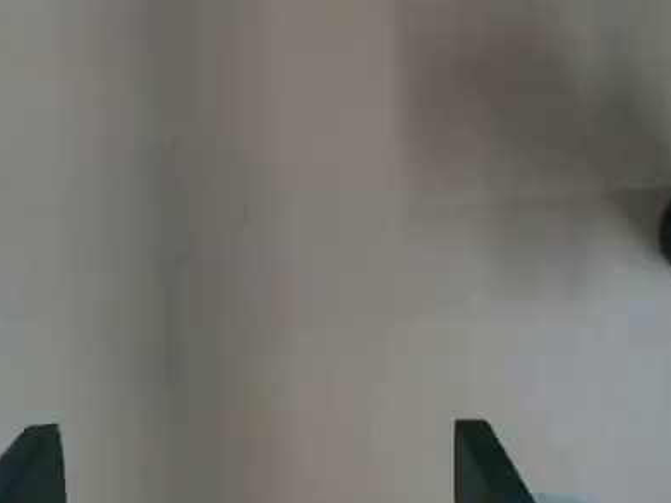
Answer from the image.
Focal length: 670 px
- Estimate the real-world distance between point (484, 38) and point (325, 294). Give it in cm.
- About 29.2 centimeters, straight-line.
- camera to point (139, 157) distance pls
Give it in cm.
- Somewhere near 63.4 centimeters.
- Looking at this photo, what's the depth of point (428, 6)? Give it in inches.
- Point (428, 6) sits about 24.8 inches away.
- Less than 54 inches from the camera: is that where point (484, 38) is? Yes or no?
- yes
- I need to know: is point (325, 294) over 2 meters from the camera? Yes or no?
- no
